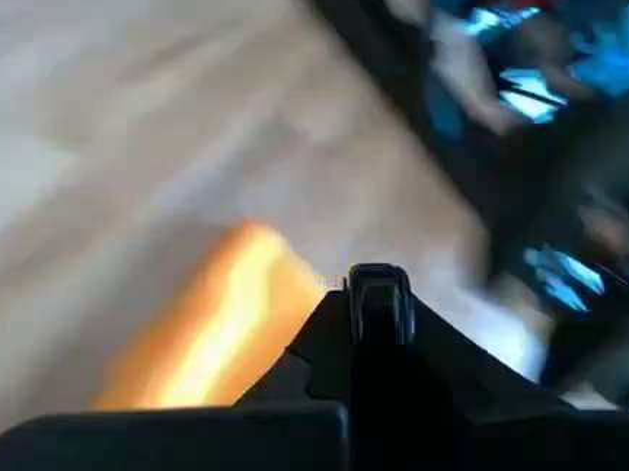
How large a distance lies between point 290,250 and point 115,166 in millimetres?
106

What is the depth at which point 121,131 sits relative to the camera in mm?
245

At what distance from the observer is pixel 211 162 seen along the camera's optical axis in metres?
0.27

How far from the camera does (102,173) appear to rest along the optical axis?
0.768 ft

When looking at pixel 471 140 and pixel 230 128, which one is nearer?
pixel 230 128

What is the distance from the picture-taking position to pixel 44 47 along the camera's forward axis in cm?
23.2

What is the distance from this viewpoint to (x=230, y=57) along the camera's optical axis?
29.6 centimetres

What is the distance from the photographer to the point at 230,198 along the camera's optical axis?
27.2 cm

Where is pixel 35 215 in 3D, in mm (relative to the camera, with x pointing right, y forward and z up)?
(-122, 213, 9)

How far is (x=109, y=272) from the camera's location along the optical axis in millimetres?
225

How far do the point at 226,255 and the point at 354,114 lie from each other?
0.524ft

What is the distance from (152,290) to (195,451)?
8.21 inches

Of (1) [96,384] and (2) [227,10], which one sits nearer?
(1) [96,384]

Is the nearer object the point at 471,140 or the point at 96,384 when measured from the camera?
the point at 96,384

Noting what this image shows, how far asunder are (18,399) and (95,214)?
0.276 ft

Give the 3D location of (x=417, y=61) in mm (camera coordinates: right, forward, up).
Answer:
(83, 379, 141)

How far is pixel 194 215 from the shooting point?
0.26 meters
